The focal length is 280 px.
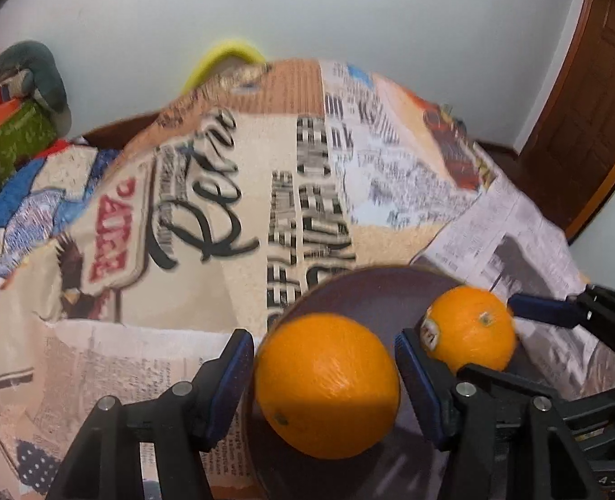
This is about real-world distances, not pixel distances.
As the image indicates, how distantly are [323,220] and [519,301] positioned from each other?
0.179m

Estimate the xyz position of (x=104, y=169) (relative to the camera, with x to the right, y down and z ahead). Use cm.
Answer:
(-55.3, -22.4, 58.2)

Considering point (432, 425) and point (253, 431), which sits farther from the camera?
point (253, 431)

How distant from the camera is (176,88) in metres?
1.064

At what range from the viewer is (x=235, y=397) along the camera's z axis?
0.086m

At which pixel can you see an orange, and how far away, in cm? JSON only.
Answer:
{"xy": [326, 386], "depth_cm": 8.5}

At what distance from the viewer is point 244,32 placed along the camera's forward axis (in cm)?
94.3

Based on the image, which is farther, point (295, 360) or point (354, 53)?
point (354, 53)

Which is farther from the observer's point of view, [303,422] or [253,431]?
[253,431]

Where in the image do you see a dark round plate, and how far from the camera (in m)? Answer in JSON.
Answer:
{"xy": [362, 297], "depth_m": 0.169}

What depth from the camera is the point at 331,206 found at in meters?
0.277

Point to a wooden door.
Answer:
[597, 121]

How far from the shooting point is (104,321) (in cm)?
14.5

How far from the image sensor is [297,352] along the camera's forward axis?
0.093 meters

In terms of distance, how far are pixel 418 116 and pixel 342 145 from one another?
0.203 m

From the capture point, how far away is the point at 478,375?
4.09 inches

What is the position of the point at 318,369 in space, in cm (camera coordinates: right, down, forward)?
(0.3, 4.0, 8.8)

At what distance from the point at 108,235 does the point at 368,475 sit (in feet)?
0.866

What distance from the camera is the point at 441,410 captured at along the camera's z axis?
0.210ft

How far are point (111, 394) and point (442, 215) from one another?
31.9 cm
